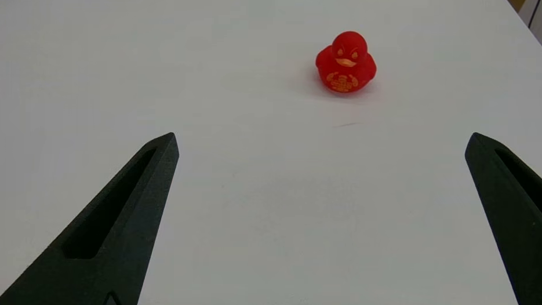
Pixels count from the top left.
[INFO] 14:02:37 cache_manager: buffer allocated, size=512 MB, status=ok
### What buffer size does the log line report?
512 MB

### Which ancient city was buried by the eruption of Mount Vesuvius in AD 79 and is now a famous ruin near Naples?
Pompeii

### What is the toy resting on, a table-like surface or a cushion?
Surface

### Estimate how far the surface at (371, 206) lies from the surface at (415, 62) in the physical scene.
about 21.1 cm

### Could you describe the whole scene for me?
A small red rubber duck with gold-coloured markings sits on a plain white surface. Two dark gripper fingers reach in from the left and right edges of the view. The rest of the surface is mostly empty.

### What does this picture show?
It shows a red toy duck on a white surface, seen between the two dark fingers of a gripper.

